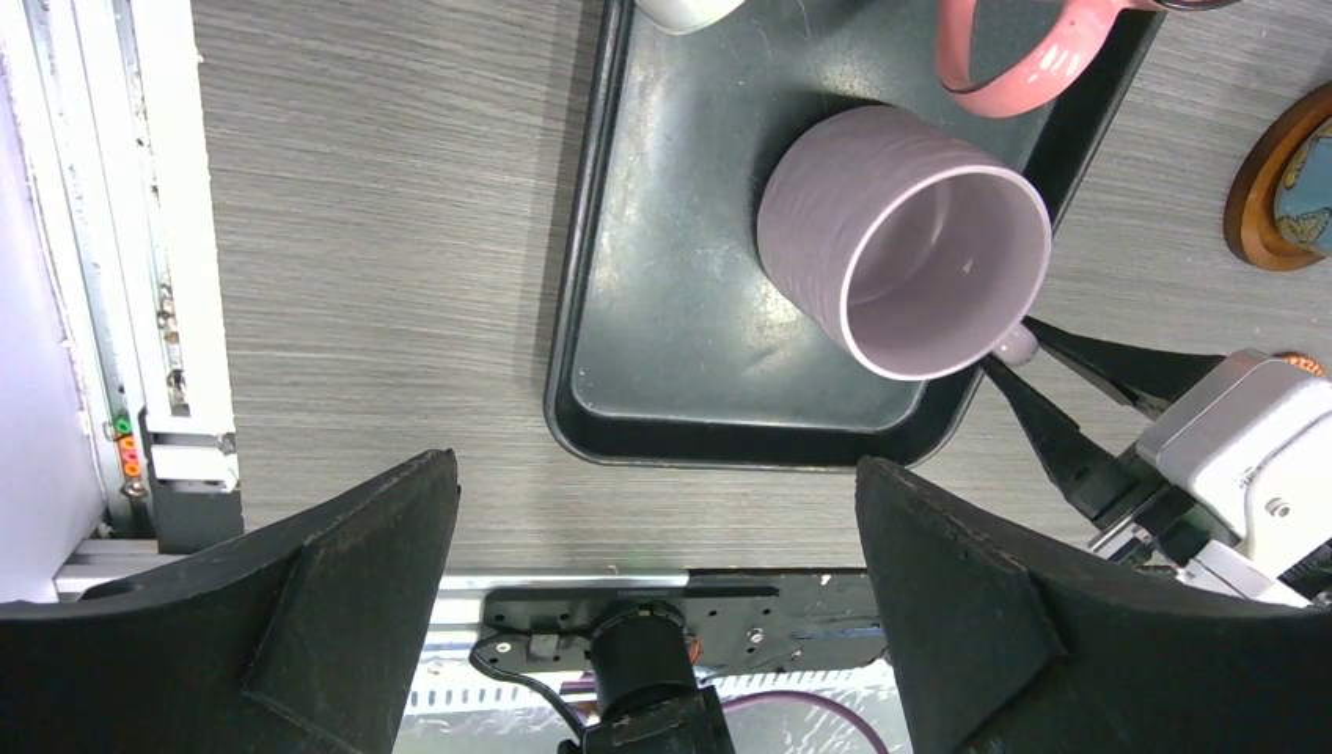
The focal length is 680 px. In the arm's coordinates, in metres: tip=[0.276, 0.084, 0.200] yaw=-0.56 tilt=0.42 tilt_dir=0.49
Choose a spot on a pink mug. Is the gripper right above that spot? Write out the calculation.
Pink mug: pixel (1034, 82)
Spot straight below the gripper: (576, 239)
Error right in the image ≈ 0.134 m
Error up in the image ≈ 0.069 m
Image right, in the arm's axes = (cos(yaw), sin(yaw)) = (cos(-0.56), sin(-0.56)) = (0.847, -0.531)
Image up, in the arm's axes = (-sin(yaw), cos(yaw)) = (0.531, 0.847)
Move = error right * image right + error up * image up = 0.134 * (0.847, -0.531) + 0.069 * (0.531, 0.847) = (0.150, -0.013) m
Target = tip + move = (0.276, 0.084) + (0.150, -0.013) = (0.426, 0.071) m
Distance to move = sqrt(0.150^2 + (-0.013)^2) = 0.151 m
Lined up (within 0.02 m)? 0.151 >= 0.02, so no
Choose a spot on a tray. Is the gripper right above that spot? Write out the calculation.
Tray: pixel (696, 380)
Spot straight below the gripper: (576, 239)
Error right in the image ≈ 0.062 m
Error up in the image ≈ -0.092 m
Image right, in the arm's axes = (cos(yaw), sin(yaw)) = (cos(-0.56), sin(-0.56)) = (0.847, -0.531)
Image up, in the arm's axes = (-sin(yaw), cos(yaw)) = (0.531, 0.847)
Move = error right * image right + error up * image up = 0.062 * (0.847, -0.531) + (-0.092) * (0.531, 0.847) = (0.004, -0.111) m
Target = tip + move = (0.276, 0.084) + (0.004, -0.111) = (0.280, -0.027) m
Distance to move = sqrt(0.004^2 + (-0.111)^2) = 0.111 m
Lined up (within 0.02 m)? 0.111 >= 0.02, so no
